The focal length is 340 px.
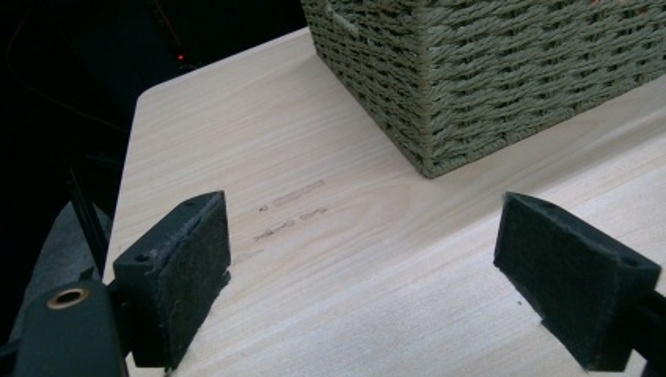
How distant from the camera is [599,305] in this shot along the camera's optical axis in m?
0.068

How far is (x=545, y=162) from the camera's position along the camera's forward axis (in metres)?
0.218

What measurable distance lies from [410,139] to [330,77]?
0.555ft

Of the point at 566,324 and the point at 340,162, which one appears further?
the point at 340,162

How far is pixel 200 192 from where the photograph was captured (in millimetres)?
284

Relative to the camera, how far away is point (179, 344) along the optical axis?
0.243ft

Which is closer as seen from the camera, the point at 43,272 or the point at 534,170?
the point at 534,170

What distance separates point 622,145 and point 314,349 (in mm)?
224

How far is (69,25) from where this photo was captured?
3.202 feet

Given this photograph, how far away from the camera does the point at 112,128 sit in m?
1.090

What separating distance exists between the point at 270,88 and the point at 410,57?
22.8cm

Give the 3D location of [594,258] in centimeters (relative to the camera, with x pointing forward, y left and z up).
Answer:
(6.8, -5.3, -1.4)

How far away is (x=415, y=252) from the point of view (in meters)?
0.197

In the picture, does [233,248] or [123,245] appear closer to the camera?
[233,248]

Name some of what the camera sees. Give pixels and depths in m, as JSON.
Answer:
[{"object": "basket", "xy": [472, 77], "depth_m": 0.192}]

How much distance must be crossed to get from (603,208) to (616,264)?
0.156 metres

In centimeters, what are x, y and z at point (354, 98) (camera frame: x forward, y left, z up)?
(32.4, -2.0, 8.6)

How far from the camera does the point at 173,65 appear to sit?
1111 mm
